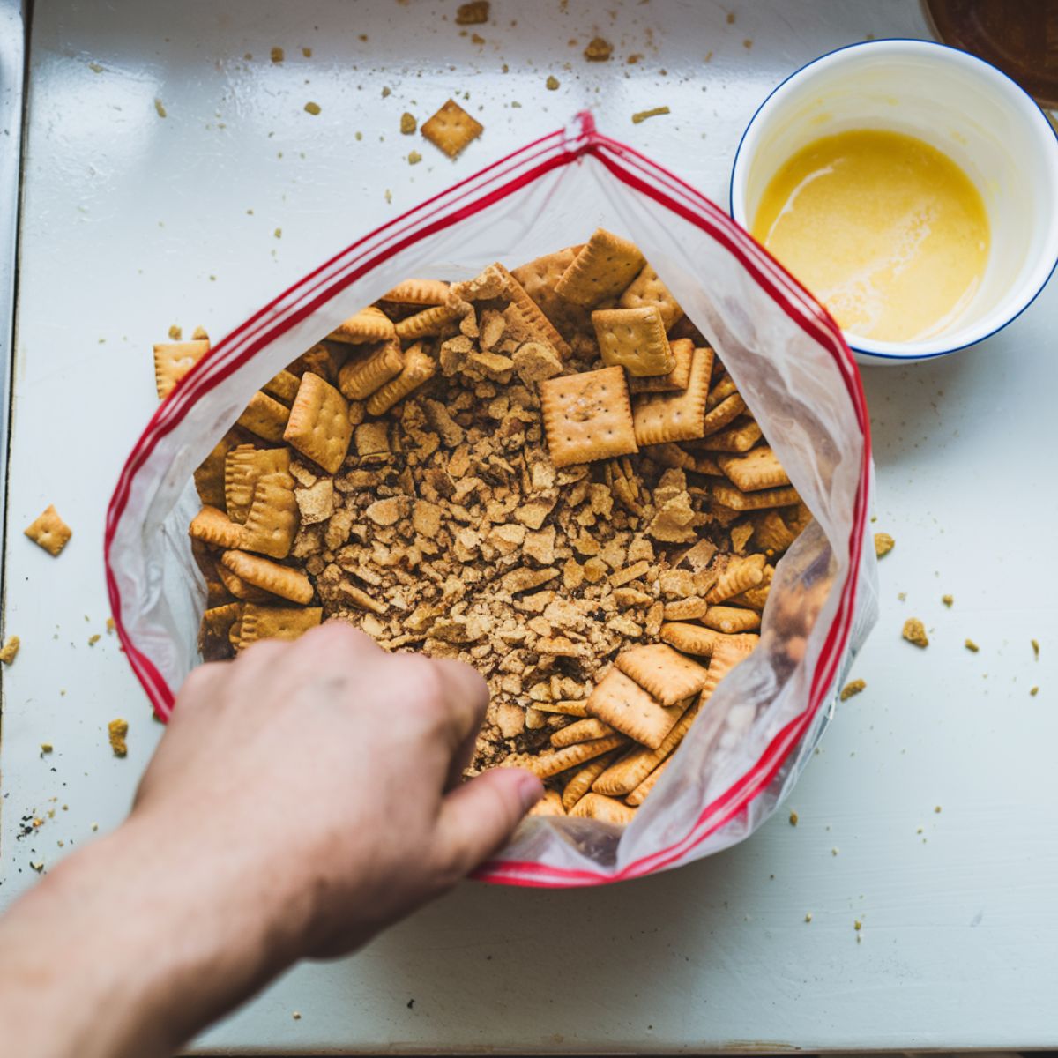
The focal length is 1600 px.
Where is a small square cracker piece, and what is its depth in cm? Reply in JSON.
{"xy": [587, 416], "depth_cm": 48.4}
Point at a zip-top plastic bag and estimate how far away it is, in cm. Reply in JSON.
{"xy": [766, 379], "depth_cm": 45.8}
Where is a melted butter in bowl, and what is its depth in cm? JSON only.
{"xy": [878, 233], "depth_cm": 50.8}
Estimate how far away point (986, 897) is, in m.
0.497
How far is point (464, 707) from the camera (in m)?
0.388
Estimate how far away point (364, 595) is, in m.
0.486
